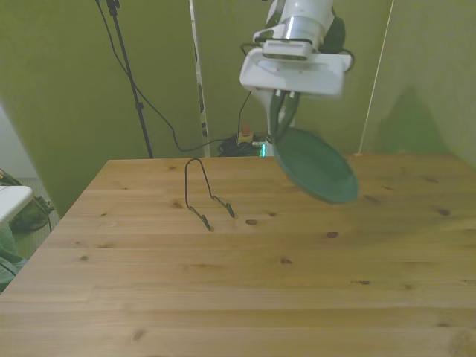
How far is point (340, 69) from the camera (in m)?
0.51
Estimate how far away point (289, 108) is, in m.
0.54
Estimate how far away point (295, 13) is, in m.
0.52
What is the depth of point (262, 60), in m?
0.57
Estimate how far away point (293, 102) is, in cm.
54.1
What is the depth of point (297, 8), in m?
0.53
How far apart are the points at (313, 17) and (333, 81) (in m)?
0.12
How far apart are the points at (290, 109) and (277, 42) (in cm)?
12.8
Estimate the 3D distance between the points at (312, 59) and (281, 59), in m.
0.06
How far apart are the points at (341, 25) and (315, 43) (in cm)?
15.6
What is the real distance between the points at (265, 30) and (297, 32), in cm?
14.0
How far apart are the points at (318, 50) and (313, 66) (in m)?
0.03
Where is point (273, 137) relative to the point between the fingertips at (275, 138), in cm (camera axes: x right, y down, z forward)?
-0.5, -0.1, -0.5
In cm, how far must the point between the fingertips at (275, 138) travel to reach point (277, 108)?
5.6
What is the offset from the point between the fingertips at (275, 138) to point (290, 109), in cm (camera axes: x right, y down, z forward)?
2.6, -5.2, -1.7
